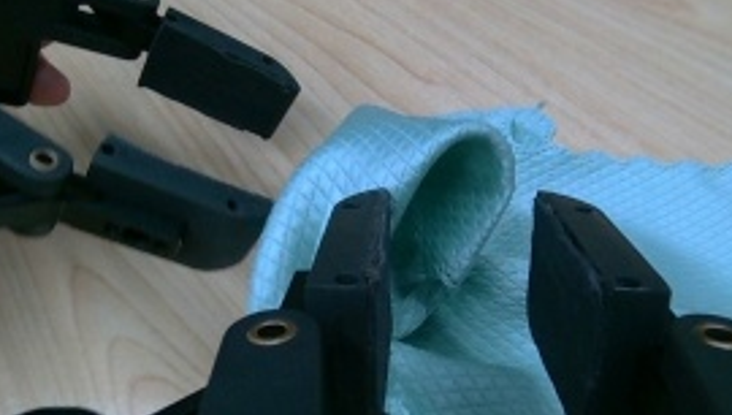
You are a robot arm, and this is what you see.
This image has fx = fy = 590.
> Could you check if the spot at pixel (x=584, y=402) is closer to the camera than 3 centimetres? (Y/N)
N.
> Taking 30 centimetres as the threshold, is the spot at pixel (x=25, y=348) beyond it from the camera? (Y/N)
N.
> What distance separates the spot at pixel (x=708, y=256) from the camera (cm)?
15.4 centimetres.
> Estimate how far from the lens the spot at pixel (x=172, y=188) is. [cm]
12.7 centimetres.
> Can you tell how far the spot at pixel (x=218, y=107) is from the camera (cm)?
17.7 centimetres.
